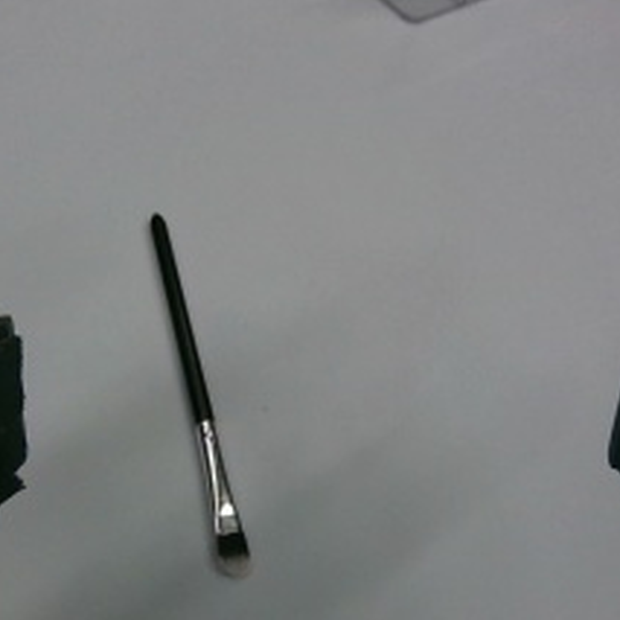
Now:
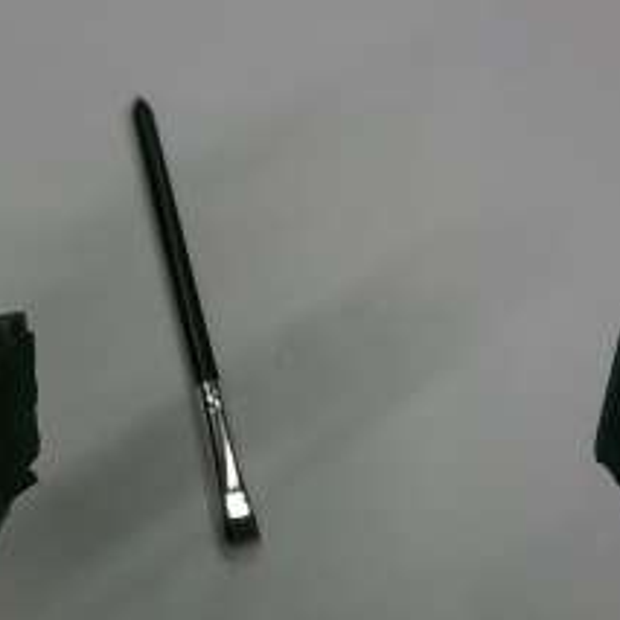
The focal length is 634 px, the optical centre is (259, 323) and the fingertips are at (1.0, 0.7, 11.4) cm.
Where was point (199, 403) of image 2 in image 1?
[198, 439]
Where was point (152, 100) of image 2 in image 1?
[165, 215]
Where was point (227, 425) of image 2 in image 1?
[222, 457]
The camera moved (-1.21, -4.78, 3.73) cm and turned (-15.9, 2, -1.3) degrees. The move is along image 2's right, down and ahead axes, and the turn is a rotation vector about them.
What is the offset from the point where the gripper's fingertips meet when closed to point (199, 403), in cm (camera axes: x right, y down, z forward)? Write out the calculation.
Same point in image 1: (198, 439)
Lens distortion: small
Corrected for the turn = (198, 439) rotated by (15.9, -2, 1.3) degrees = (176, 260)
Shift in y = 260 − 403 = -143 px
Pixels from centre = 260 − 323 = -63 px
Depth = (focal length × move down − pixels from centre × move ahead) ÷ shift = (634 × (-4.78) − (-63) × 3.73) ÷ (-143) = (-3030.52 − (-234.99)) ÷ (-143) = -2795.53 ÷ (-143) = 19.5 cm
Right of the camera = (x − centre x) × depth ÷ focal length = (199 − 259) × 19.5 ÷ 634 = -1.8 cm
Down from the camera = (y − centre y) × depth ÷ focal length = (403 − 323) × 19.5 ÷ 634 = 2.5 cm
Offset = (right, down, depth) − fingertips = (-1.8, 2.5, 19.5) − (1.0, 0.7, 11.4) = (-2.8, 1.8, 8.1) cm
Would the fingertips close on that exact spot? no
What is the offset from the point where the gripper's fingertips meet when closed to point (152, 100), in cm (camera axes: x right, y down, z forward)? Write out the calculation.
Same point in image 1: (165, 215)
Lens distortion: small
Corrected for the turn = (165, 215) rotated by (15.9, -2, 1.3) degrees = (137, 16)
Shift in y = 16 − 100 = -84 px
Pixels from centre = 16 − 323 = -307 px
Depth = (focal length × move down − pixels from centre × move ahead) ÷ shift = (634 × (-4.78) − (-307) × 3.73) ÷ (-84) = (-3030.52 − (-1145.11)) ÷ (-84) = -1885.41 ÷ (-84) = 22.4 cm
Right of the camera = (x − centre x) × depth ÷ focal length = (152 − 259) × 22.4 ÷ 634 = -3.8 cm
Down from the camera = (y − centre y) × depth ÷ focal length = (100 − 323) × 22.4 ÷ 634 = -7.9 cm
Offset = (right, down, depth) − fingertips = (-3.8, -7.9, 22.4) − (1.0, 0.7, 11.4) = (-4.8, -8.6, 11.0) cm
Would the fingertips close on that exact spot? no
